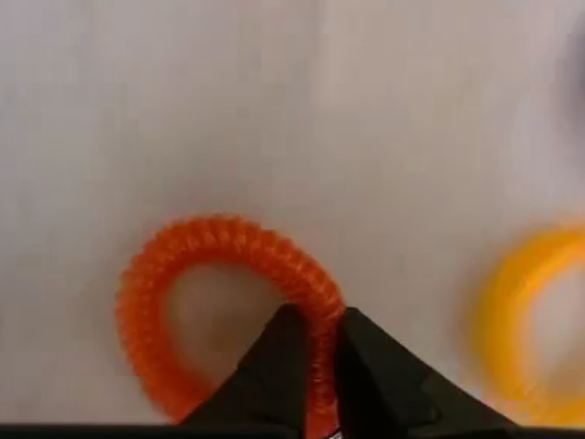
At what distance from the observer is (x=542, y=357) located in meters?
0.15

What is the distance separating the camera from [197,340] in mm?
126

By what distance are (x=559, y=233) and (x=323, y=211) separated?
72 millimetres

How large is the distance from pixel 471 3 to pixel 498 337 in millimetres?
96

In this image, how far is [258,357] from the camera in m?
0.08

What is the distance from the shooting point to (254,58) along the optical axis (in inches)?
5.18

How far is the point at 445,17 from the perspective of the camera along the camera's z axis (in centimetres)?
14.5

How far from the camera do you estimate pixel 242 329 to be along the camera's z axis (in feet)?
0.42

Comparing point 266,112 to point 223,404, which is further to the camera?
point 266,112

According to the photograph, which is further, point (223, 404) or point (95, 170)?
point (95, 170)

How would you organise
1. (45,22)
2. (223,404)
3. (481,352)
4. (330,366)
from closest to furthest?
(223,404), (330,366), (45,22), (481,352)

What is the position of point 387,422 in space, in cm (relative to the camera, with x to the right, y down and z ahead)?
(1.2, 2.6, 6.3)

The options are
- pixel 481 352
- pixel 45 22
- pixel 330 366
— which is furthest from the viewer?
pixel 481 352

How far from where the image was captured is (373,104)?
141mm

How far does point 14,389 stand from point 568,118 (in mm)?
171

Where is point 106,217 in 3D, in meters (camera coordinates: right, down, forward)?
(-0.047, 0.000, 0.123)

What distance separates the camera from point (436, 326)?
0.15 meters

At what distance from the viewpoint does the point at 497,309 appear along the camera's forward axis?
5.71 inches

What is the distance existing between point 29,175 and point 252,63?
0.06 metres

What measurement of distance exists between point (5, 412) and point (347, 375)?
3.60 inches

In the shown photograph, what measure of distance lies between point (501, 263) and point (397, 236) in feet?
0.11

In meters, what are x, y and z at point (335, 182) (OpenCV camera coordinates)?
(0.012, -0.010, 0.138)

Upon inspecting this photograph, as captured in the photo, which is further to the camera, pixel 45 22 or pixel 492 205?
pixel 492 205
